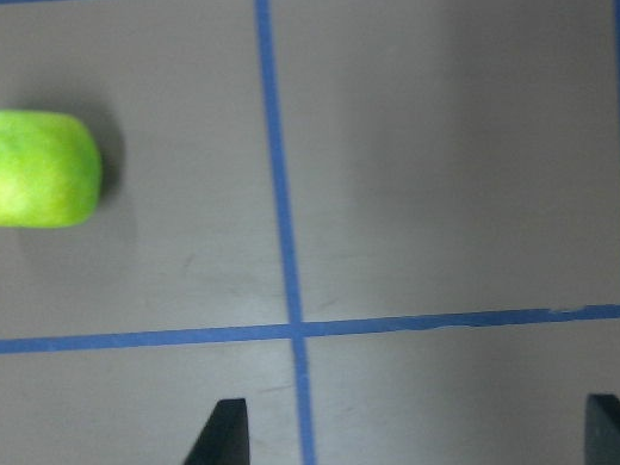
Should the hand be moved left or right to match up with the lime green apple near (x=42, y=154)?
(A) left
(B) right
=> (A)
In the gripper's camera frame: up or down to point at the lime green apple near (x=42, y=154)?
(A) up
(B) down
=> (A)
Tool tip moves 12 cm along its heading. Still short of the lime green apple near (x=42, y=154) afterwards?
(A) Yes
(B) No
=> (A)
